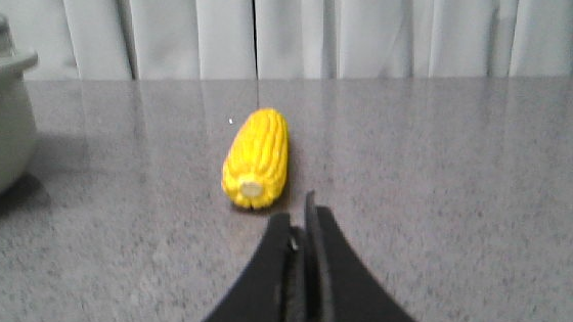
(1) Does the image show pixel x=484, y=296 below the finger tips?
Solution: Yes.
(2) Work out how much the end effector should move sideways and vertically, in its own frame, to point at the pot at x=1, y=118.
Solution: 0.230 metres to the left; 0.072 metres down.
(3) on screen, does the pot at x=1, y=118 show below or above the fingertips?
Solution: Above.
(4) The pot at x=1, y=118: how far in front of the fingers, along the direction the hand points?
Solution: 0.267 metres.
